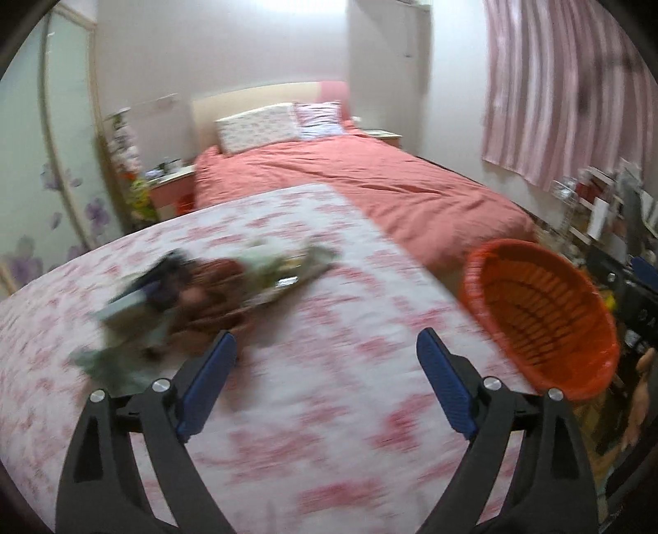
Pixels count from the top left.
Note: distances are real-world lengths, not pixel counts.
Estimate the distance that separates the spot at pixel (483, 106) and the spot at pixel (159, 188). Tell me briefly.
About 3.13 metres.

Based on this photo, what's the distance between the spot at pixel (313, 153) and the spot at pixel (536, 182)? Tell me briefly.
roughly 1.97 metres

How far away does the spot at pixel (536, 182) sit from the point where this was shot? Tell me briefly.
Around 1.59 metres.

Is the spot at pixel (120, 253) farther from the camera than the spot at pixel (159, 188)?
Nope.

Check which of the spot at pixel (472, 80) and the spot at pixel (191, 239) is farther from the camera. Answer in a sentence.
It would be the spot at pixel (472, 80).

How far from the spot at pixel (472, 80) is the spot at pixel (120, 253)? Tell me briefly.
Somewhere around 3.09 metres.

